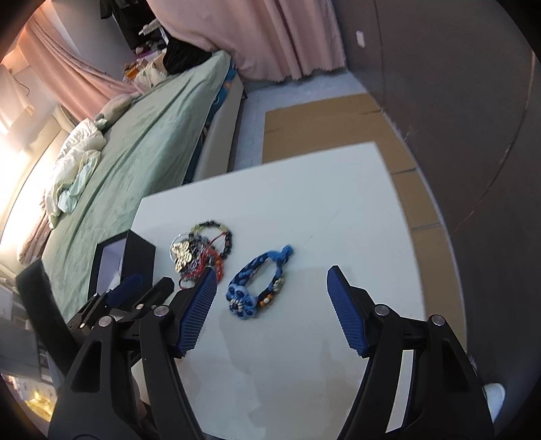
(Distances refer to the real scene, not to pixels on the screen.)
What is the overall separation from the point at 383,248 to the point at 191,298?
18.3cm

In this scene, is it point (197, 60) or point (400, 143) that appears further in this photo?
point (197, 60)

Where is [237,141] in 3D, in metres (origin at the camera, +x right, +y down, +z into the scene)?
(-0.200, -0.441, 1.162)

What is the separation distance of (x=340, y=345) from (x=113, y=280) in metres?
0.355

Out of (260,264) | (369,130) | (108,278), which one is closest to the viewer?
(260,264)

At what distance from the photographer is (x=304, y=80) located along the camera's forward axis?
1.362 m

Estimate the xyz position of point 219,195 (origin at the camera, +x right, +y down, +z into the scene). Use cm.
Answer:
(-7.8, -3.2, 30.9)

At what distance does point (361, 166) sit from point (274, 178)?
0.122 meters

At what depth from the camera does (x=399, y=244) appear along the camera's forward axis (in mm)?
184

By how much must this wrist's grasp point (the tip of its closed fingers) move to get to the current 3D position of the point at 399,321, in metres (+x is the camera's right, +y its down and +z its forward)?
(0.049, 0.004, -0.067)

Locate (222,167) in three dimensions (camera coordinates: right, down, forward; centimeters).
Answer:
(-20.6, -21.1, 85.4)

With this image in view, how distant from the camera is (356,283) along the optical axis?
0.600 feet

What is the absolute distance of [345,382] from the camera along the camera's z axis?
0.440 feet

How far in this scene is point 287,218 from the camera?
25.0 cm

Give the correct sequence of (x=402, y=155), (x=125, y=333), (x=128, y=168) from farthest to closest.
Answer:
(x=402, y=155) > (x=128, y=168) > (x=125, y=333)

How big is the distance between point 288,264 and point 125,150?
2.539 feet

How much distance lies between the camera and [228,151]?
94.0 cm

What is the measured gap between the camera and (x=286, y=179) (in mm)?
281

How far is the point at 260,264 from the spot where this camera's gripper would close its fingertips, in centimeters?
9.7

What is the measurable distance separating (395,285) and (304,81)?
1.640 metres

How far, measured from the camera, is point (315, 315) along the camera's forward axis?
18.1cm

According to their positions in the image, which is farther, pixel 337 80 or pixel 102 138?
pixel 337 80

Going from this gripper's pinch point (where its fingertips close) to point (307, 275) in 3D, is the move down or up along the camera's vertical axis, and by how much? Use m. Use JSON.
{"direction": "down", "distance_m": 0.023}

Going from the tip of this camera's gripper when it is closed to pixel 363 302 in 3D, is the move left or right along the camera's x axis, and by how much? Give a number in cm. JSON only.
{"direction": "right", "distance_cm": 3.9}

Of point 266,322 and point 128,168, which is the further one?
point 128,168

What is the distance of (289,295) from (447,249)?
2.169ft

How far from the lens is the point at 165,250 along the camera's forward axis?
0.291m
